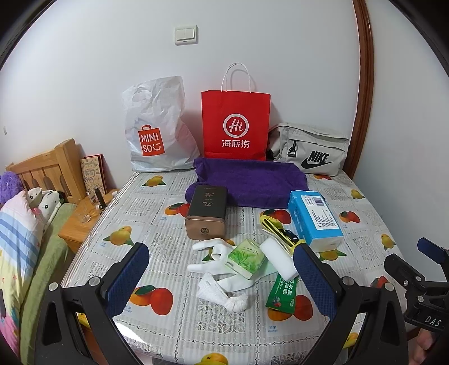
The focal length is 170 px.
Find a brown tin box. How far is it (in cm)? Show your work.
Pixel: (208, 213)
Opposite edges: (187, 211), (225, 214)
Size in the image = √((225 − 187)² + (214 − 211)²) = 38 px
Physical size ≈ 7.7 cm
Distance = focal length × physical size / size in the image = 170 × 7.7 / 38 = 34.4 cm
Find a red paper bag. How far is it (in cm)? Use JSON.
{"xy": [236, 123], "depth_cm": 53.9}
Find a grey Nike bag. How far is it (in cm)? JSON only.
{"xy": [309, 151], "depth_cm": 56.2}
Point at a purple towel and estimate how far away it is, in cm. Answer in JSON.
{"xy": [247, 182], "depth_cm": 54.5}
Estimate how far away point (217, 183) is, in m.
0.534
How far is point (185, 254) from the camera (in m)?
0.332
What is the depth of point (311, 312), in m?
0.221
